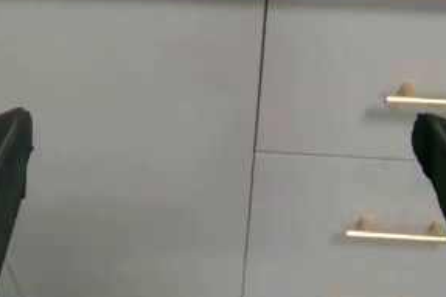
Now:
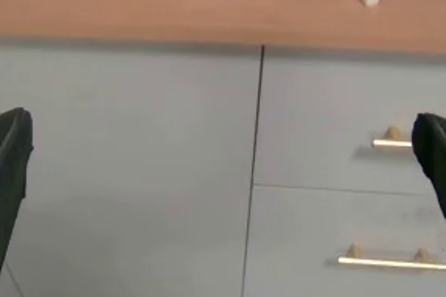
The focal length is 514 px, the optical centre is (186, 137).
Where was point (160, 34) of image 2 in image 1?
out of view
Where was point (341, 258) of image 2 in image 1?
[349, 232]
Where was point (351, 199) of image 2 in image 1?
[362, 166]
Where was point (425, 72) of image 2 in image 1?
[443, 19]
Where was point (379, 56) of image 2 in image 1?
[394, 1]
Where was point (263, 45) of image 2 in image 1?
out of view
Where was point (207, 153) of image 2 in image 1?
[208, 115]
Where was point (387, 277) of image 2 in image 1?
[398, 253]
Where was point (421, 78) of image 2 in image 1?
[439, 26]
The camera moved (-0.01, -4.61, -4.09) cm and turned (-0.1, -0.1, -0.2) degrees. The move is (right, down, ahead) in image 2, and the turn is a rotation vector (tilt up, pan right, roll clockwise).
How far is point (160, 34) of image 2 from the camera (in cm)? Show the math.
Same point in image 1: out of view, so can't triangulate
Depth by eye ≈ 51.4 cm
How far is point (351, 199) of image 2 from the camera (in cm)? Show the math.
Same point in image 1: (362, 166)
Lens distortion: small
Without the rotation = (362, 166) rotated by (0.1, 0.1, 0.2) degrees = (363, 166)
Disparity in y = 166 − 199 = -33 px
Pixels from centre = 166 − 137 = 29 px
Depth = (focal length × move down − pixels from centre × move ahead) ÷ disparity = (514 × (-4.61) − 29 × (-4.09)) ÷ (-33) = (-2369.54 − (-118.61)) ÷ (-33) = -2250.93 ÷ (-33) = 68.2 cm
